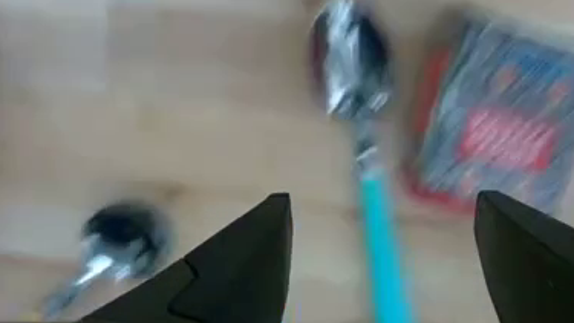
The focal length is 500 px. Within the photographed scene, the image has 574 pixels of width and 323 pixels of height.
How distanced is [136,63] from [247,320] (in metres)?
0.191

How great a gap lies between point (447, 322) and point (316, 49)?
0.164 metres

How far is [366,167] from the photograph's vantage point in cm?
24.2

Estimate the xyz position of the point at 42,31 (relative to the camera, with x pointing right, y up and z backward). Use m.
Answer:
(-0.112, 0.061, -0.242)

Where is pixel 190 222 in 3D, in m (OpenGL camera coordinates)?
(-0.048, -0.031, -0.265)

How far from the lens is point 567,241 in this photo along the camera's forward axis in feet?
0.257

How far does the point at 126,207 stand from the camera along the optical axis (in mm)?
266

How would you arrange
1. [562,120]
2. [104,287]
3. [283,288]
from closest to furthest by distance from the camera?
1. [283,288]
2. [562,120]
3. [104,287]

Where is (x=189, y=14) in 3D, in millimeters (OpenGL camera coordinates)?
(-44, 67, -231)

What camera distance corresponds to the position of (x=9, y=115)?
25.7cm

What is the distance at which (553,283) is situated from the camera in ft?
0.254

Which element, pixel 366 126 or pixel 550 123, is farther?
pixel 366 126

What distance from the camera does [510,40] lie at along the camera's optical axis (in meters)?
0.179

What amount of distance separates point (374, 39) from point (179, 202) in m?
0.128

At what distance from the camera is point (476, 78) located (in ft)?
0.604

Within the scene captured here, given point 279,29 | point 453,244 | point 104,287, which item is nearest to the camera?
point 279,29

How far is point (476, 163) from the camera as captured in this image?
7.61 inches

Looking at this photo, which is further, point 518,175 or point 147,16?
point 147,16

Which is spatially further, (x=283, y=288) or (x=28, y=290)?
(x=28, y=290)

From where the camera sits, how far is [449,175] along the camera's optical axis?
196 millimetres

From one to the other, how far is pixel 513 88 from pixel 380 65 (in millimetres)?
60

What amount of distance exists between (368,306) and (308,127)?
10.5cm
